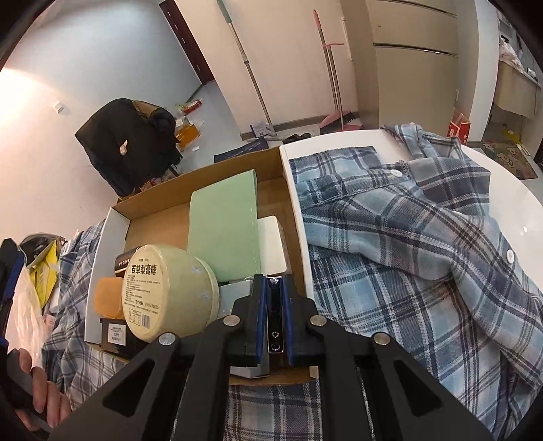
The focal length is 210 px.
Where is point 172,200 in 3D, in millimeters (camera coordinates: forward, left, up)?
(226, 115, 31)

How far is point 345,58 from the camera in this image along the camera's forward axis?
3.079 ft

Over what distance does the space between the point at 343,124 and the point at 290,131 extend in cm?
41.1

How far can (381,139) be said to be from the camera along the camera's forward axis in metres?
0.21

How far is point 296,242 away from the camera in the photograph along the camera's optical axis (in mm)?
166

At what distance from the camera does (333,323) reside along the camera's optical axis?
0.246 feet

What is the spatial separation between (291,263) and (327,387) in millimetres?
115

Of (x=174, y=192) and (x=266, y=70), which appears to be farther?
(x=266, y=70)

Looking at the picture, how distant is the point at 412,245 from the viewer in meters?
0.12

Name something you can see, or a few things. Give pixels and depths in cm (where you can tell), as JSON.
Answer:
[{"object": "white box", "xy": [270, 244], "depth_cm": 15.2}, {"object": "round pale tin", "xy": [166, 292], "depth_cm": 10.1}, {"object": "blue plaid shirt", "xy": [424, 244], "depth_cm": 11.1}, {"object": "green book", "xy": [224, 231], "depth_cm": 16.3}, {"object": "white table", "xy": [502, 176]}]

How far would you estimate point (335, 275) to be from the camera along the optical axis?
152mm

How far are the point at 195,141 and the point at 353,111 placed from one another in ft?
4.86

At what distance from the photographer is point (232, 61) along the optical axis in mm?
1023

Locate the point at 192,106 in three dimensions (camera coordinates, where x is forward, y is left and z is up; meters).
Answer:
(2.489, 1.112, 1.727)

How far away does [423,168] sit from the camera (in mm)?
152

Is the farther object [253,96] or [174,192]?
[253,96]

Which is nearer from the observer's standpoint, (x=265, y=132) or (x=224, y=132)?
(x=265, y=132)

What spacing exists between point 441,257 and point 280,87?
4.786ft
